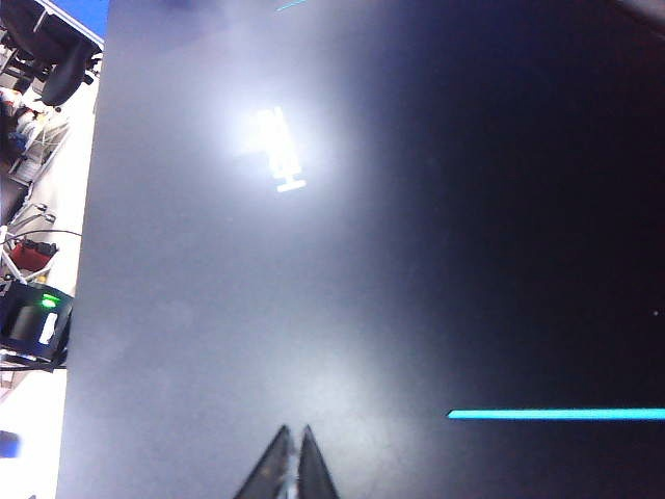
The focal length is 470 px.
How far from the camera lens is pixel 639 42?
216mm

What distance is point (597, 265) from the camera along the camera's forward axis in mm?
186

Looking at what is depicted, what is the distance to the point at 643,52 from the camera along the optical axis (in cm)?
21.3

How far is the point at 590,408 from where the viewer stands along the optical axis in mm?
169

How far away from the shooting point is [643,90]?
206mm

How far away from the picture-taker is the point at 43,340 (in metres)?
0.461

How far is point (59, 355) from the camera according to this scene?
47.5cm

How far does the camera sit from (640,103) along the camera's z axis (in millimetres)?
204

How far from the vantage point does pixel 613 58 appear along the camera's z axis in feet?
0.728
